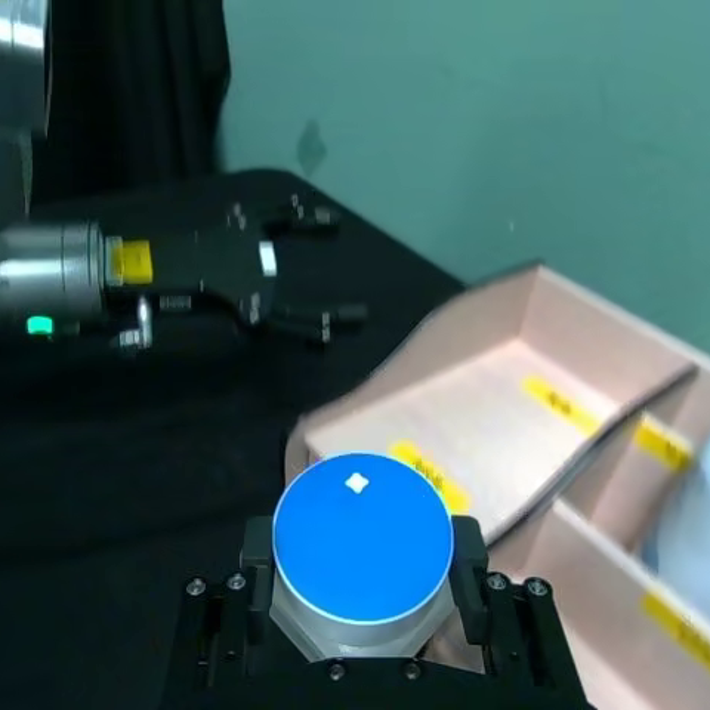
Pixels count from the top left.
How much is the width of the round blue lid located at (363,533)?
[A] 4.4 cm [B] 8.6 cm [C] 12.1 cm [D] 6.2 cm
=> [A]
